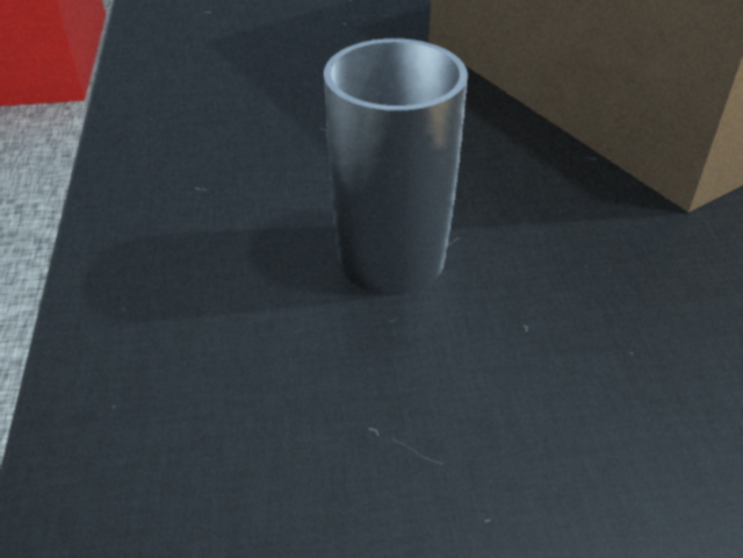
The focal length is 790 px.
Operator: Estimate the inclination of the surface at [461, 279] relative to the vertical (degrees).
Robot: 90
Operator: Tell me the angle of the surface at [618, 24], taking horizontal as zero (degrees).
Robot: 90
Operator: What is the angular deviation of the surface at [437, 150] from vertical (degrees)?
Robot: 0
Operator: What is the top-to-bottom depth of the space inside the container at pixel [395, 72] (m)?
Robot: 0.066
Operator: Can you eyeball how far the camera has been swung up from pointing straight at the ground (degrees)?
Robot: 47
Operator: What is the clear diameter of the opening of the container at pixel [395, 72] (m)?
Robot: 0.037
